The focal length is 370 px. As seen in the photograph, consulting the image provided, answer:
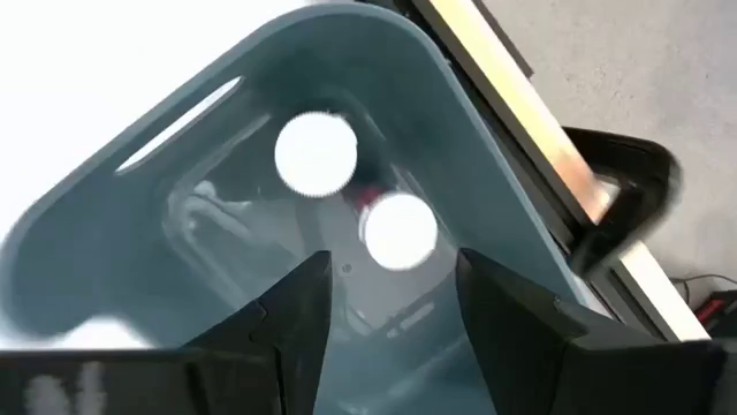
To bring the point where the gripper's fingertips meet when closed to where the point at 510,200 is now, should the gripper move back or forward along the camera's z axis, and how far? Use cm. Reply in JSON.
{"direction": "forward", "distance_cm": 2.0}

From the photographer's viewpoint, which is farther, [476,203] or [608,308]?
[608,308]

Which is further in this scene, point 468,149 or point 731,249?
point 731,249

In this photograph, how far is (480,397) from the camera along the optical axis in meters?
0.20

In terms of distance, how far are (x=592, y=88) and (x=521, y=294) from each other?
1.19m

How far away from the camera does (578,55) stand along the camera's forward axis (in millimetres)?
1014

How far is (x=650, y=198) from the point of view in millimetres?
189

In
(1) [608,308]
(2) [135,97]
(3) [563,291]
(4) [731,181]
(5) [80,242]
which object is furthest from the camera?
(4) [731,181]

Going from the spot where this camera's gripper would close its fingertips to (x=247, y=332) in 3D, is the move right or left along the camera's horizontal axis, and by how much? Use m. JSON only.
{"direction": "left", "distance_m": 0.030}

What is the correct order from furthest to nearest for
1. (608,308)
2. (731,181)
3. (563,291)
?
1. (731,181)
2. (608,308)
3. (563,291)

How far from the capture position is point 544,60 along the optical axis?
1002 mm

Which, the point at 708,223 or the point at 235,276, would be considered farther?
the point at 708,223

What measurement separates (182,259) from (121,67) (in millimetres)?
91

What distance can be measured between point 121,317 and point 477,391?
0.18m

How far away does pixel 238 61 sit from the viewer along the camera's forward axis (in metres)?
0.09

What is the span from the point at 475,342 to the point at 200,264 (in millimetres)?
142

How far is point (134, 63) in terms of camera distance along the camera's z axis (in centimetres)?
16.4

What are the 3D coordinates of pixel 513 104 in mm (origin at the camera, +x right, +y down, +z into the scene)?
(74, -51, 188)

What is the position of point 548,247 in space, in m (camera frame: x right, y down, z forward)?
(0.064, 0.015, 0.131)

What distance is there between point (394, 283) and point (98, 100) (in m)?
0.17

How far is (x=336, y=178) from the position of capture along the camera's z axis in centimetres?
12.6

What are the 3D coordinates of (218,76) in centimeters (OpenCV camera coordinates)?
(-3.7, -3.2, 9.3)

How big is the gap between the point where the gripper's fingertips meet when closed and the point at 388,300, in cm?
10.7

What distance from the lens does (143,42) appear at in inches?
6.39

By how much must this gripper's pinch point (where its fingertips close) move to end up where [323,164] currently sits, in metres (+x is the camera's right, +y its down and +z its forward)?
(-0.025, -0.032, 0.015)

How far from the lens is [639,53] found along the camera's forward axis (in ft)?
3.41

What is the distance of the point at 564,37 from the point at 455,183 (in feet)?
3.50
